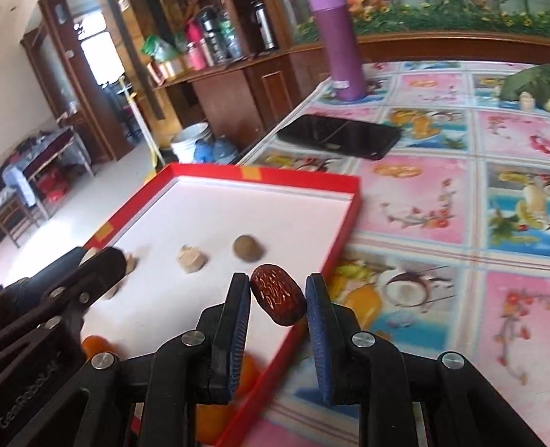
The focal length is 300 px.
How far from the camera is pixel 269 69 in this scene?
139.0cm

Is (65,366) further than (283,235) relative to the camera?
No

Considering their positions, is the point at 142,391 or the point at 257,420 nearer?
the point at 142,391

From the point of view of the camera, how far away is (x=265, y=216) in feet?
0.965

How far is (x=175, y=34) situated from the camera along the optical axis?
5.821 ft

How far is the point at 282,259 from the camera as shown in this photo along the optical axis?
24.8 centimetres

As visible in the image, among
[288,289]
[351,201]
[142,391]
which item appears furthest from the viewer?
[351,201]

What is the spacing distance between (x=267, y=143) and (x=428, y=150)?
0.742 ft

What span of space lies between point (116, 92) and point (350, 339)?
418.1cm

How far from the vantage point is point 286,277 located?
126 millimetres

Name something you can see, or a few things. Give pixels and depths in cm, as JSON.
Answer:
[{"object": "tabletop", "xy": [520, 283], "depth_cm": 15.9}, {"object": "brown ball", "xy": [247, 246], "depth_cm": 24.5}, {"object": "oranges", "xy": [97, 344], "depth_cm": 19.2}, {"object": "date", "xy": [277, 299], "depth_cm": 11.9}]

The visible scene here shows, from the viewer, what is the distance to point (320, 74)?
52.94 inches

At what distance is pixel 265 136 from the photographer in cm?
43.8

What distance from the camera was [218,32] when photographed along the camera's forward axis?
1.533 metres

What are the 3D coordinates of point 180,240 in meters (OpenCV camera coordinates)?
(-0.098, 0.018, 0.300)

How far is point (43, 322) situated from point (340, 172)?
1.022 feet

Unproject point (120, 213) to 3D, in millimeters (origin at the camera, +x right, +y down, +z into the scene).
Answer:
(-188, -10, 331)

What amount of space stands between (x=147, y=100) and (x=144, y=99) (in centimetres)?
3.3
